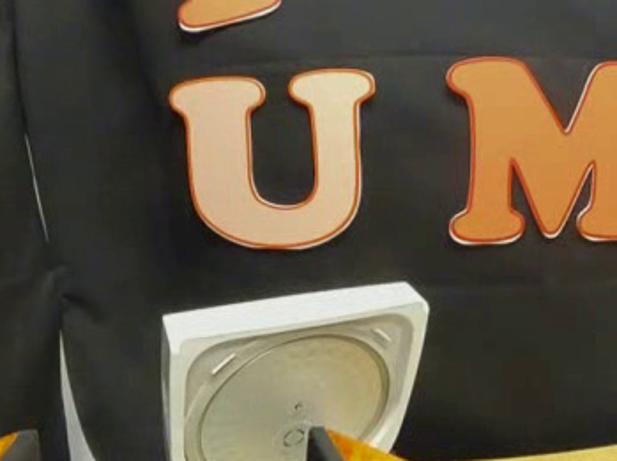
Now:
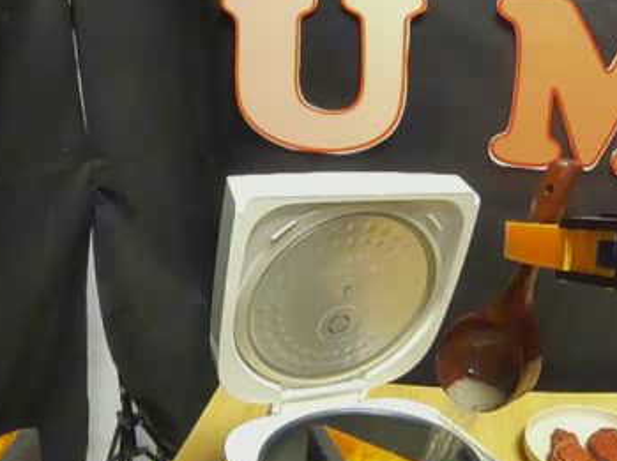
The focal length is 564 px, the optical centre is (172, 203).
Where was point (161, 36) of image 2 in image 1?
[113, 138]
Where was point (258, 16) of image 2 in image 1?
[207, 114]
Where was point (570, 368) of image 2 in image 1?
[556, 431]
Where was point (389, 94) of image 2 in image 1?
[344, 183]
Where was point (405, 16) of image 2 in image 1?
[354, 101]
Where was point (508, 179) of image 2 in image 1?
[471, 256]
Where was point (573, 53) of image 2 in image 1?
[529, 119]
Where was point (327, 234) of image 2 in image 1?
[270, 361]
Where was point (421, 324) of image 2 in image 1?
[381, 426]
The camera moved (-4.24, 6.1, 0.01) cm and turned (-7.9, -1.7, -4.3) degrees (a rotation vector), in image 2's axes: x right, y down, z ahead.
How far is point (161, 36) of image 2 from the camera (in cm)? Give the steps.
Same point in image 1: (113, 138)
Lens distortion: too large to triangulate
Estimated depth ≈ 94.7 cm
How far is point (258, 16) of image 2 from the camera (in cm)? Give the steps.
Same point in image 1: (207, 114)
Lens distortion: too large to triangulate
Estimated depth ≈ 84.1 cm
